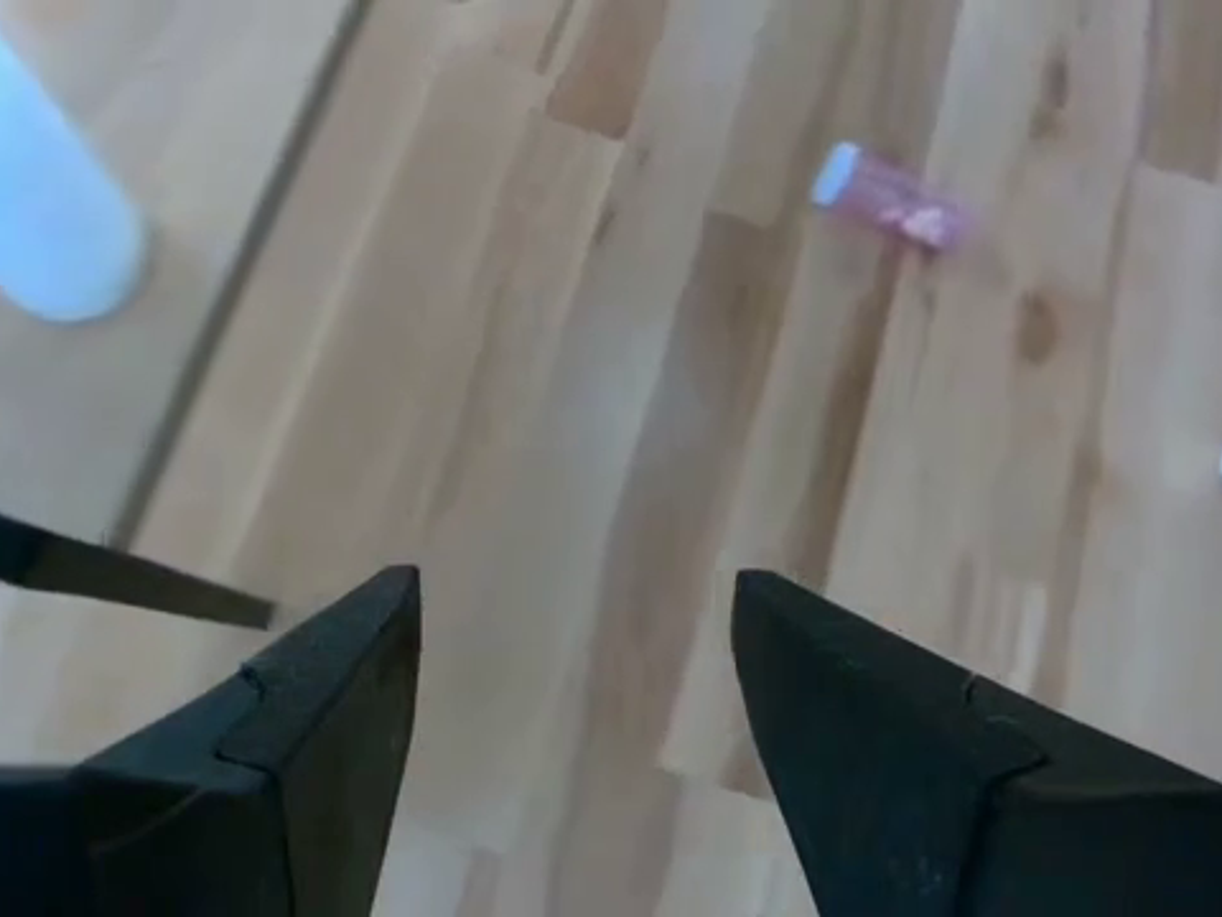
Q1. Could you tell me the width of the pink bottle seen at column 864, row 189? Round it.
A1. Looks like 0.03 meters.

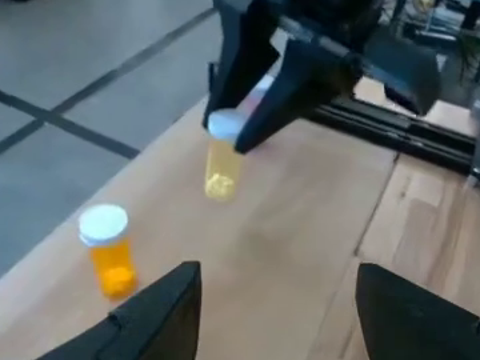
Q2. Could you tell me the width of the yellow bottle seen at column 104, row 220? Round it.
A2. Looks like 0.02 meters.

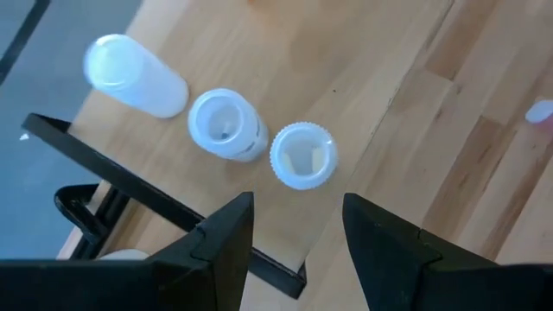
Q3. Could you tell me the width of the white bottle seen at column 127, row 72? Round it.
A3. Looks like 0.03 meters.

